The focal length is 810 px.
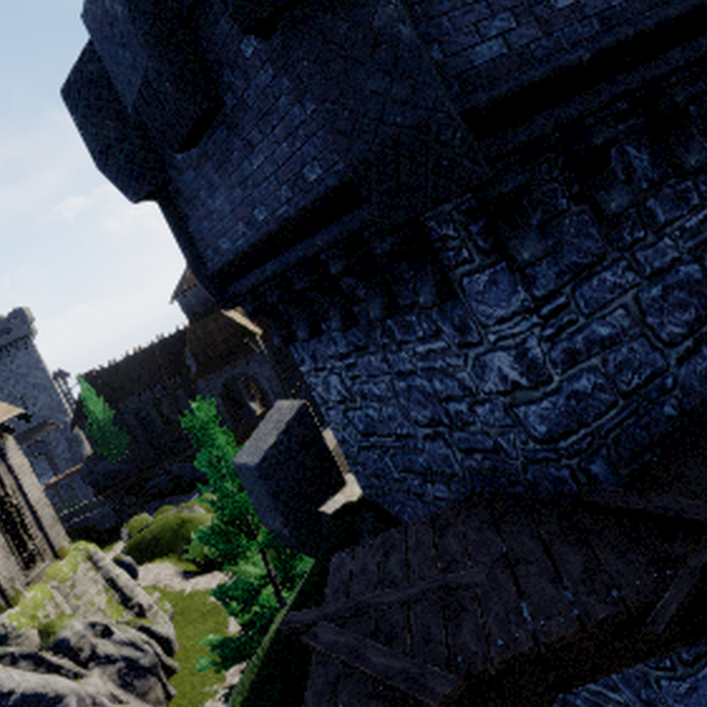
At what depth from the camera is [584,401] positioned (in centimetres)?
675

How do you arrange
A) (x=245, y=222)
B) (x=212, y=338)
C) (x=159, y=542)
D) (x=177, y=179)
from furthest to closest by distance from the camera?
1. (x=212, y=338)
2. (x=159, y=542)
3. (x=177, y=179)
4. (x=245, y=222)

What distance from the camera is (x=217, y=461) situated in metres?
19.3

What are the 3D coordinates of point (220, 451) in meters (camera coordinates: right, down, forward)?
(-3.23, 2.30, 19.19)

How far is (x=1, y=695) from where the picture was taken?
2100 cm

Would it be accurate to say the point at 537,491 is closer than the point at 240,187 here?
Yes

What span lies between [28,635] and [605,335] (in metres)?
24.1

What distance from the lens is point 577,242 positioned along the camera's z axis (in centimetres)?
685

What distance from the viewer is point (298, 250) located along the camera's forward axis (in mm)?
8042

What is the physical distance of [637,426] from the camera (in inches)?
273

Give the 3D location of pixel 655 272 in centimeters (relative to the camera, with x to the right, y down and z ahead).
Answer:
(259, -72, 716)

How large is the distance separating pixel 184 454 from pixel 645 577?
61.0 m

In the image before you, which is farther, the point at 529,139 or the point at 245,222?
the point at 245,222

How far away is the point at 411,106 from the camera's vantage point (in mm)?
5790

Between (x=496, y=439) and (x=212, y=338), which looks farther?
(x=212, y=338)

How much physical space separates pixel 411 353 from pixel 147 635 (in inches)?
1020

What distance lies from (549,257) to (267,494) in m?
6.97

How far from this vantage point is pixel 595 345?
6.83 meters

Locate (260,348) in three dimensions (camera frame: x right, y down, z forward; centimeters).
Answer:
(-751, -52, 6349)

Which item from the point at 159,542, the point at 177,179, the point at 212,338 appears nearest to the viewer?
the point at 177,179

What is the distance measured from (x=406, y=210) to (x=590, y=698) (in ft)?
17.5

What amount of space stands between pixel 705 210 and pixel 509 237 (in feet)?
7.27

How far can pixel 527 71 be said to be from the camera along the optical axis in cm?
615
